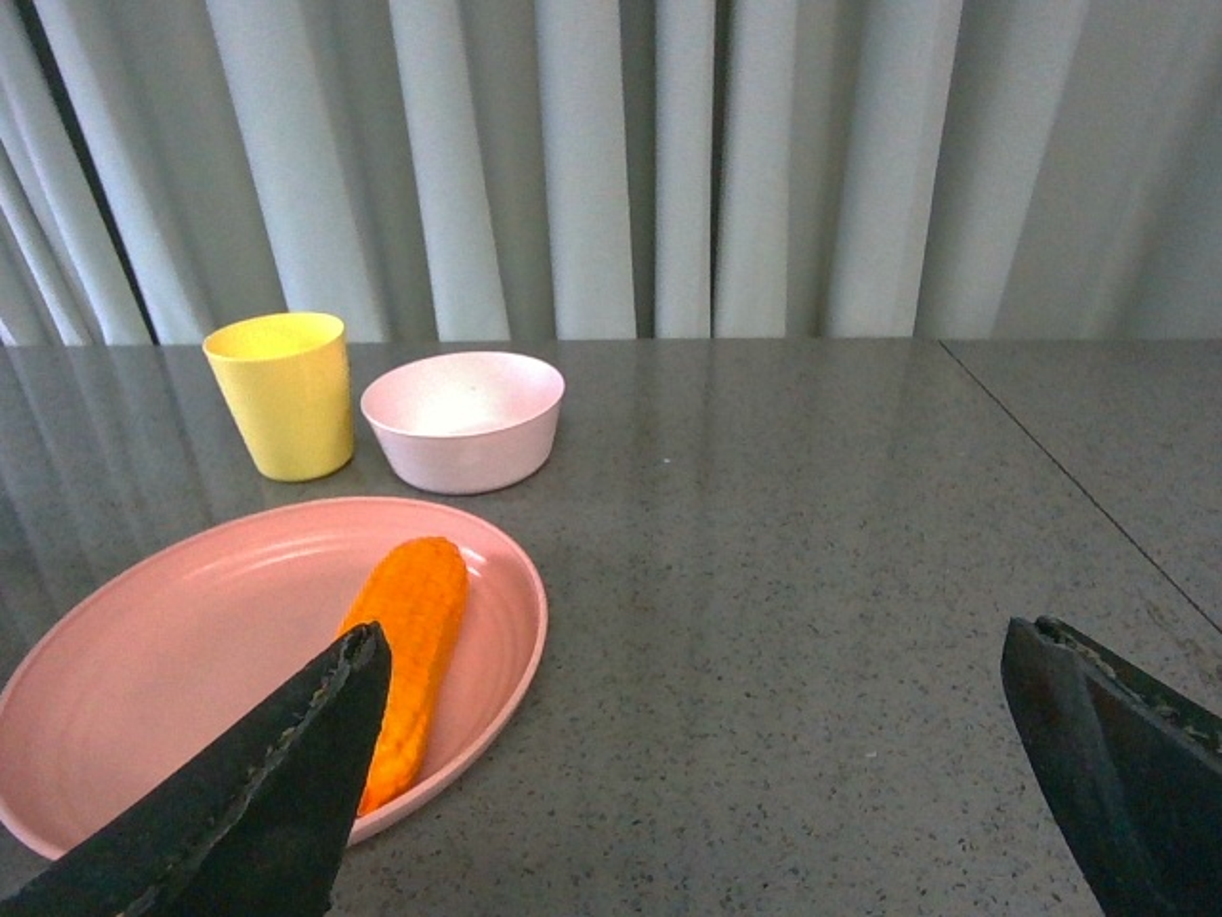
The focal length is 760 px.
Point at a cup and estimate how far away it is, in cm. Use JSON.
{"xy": [277, 363], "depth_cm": 40.4}
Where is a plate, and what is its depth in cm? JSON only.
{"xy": [193, 635], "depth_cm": 33.0}
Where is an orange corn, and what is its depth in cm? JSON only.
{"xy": [413, 593], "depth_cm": 30.3}
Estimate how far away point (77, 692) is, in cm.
29.5
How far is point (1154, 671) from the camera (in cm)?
31.3
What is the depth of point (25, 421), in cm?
53.5
